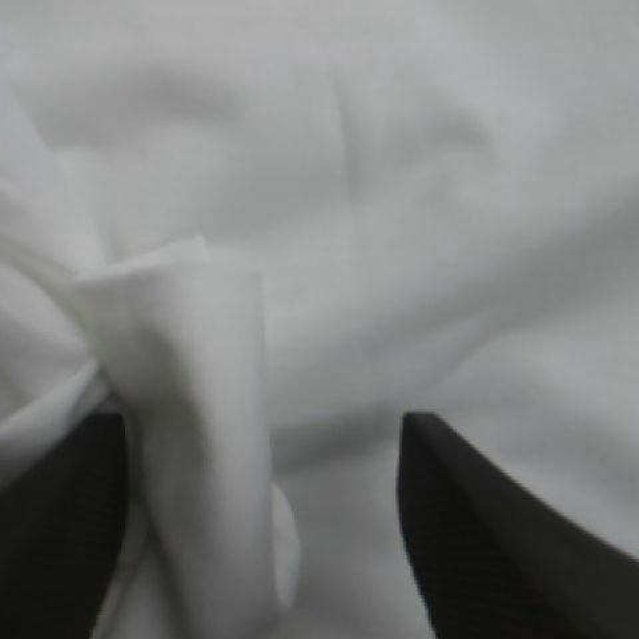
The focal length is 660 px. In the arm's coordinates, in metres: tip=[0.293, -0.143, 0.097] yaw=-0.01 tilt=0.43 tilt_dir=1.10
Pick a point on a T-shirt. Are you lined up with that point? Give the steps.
T-shirt: pixel (188, 346)
Going straight down, the gripper lands at: (254, 442)
Gap right in the picture ~ -0.013 m
Gap up in the picture ~ 0.020 m
Picture right, in the arm's axes = (cos(yaw), sin(yaw)) = (cos(-0.01), sin(-0.01)) = (1.000, -0.010)
Picture up, in the arm's axes = (-sin(yaw), cos(yaw)) = (0.010, 1.000)
Move = gap right * picture right + gap up * picture up = -0.013 * (1.000, -0.010) + 0.020 * (0.010, 1.000) = (-0.013, 0.020) m
Goal = tip + move = (0.293, -0.143) + (-0.013, 0.020) = (0.280, -0.123) m
Distance to move = sqrt((-0.013)**2 + 0.020**2) = 0.024 m
Lined up (within 0.02 m)? 0.024 >= 0.02, so no
